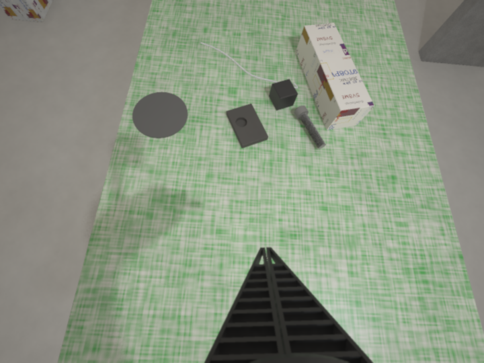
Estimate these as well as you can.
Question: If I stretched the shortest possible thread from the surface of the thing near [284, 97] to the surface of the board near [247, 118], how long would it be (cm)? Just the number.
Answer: 4.4

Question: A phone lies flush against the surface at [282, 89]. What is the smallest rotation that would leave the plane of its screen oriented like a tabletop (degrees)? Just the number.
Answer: 0

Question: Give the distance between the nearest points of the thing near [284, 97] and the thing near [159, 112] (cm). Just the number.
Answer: 16.6

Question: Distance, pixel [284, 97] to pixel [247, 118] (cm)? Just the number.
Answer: 7.8

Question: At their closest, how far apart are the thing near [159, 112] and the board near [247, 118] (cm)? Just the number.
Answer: 7.4

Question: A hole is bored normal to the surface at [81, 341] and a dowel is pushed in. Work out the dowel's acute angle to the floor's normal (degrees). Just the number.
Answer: 0

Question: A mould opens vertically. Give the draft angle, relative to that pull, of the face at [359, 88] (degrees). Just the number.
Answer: 90

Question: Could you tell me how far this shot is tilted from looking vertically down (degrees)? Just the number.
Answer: 20

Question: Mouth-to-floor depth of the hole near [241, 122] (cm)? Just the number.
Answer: 0.8

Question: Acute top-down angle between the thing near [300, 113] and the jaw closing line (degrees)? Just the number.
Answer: 68

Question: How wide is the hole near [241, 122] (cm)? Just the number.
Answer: 2.2

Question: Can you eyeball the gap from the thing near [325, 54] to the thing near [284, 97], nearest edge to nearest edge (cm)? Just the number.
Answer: 5.0

